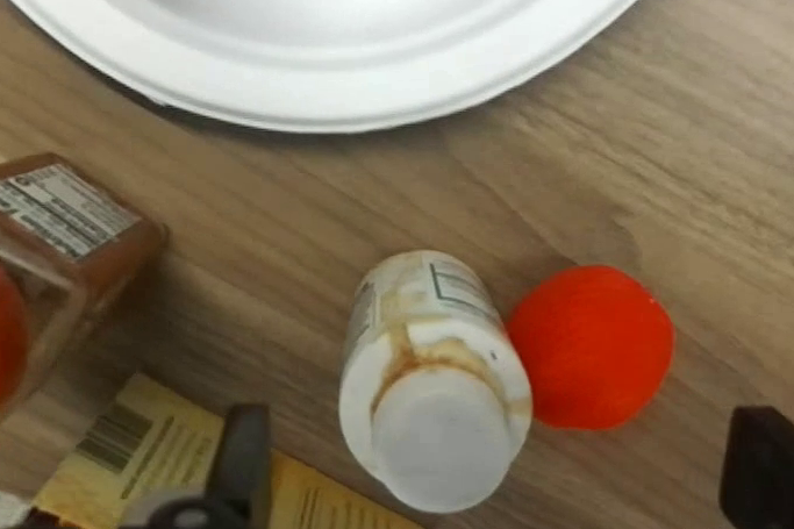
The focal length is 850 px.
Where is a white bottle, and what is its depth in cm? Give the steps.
Pixel: (436, 392)
Edge pixels: (341, 422), (510, 345)
Span in the image = √((510 − 341)² + (422 − 345)²) = 186 px
Actual span ≈ 4.0 cm
Distance from the camera = focal length × actual span / span in the image = 850 × 4.0 / 186 = 18.3 cm
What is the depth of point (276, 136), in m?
0.242
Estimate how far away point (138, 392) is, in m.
0.251
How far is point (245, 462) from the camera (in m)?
0.132
